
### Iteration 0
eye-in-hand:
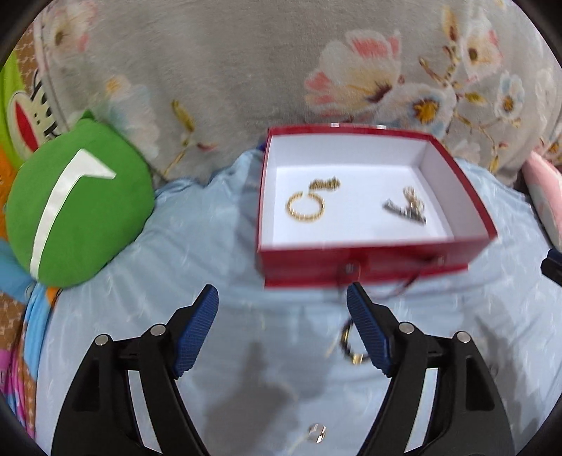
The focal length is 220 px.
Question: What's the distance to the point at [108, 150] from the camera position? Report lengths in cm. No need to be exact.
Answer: It's roughly 29 centimetres from the lens.


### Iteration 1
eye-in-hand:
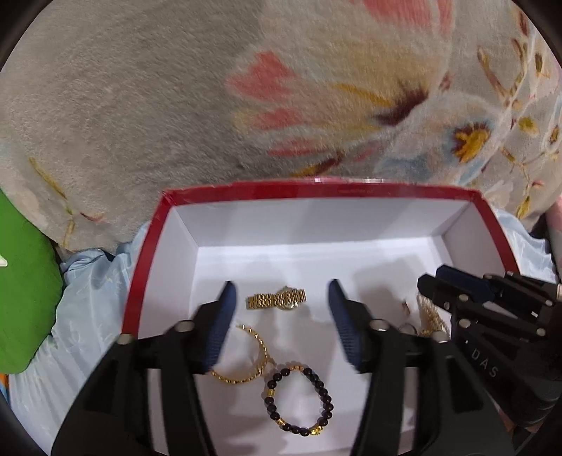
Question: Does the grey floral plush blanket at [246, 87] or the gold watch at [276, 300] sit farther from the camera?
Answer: the gold watch

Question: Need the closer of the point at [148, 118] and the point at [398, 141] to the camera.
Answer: Looks like the point at [148, 118].

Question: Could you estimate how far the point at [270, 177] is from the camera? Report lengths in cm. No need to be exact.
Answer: The depth is 20 centimetres.

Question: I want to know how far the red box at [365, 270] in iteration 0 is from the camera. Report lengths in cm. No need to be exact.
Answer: The red box at [365, 270] in iteration 0 sits about 24 centimetres away.

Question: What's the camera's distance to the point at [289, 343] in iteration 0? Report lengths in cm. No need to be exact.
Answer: Depth: 22 centimetres.

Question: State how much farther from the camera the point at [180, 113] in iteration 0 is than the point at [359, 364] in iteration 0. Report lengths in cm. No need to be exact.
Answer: My estimate is 12 centimetres.

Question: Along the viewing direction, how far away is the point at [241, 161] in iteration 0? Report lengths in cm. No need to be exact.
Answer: The depth is 40 centimetres.

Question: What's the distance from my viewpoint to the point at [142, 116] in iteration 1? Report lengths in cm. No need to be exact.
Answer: 12 centimetres.

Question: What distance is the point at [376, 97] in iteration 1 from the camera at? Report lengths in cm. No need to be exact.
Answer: I'd estimate 14 centimetres.

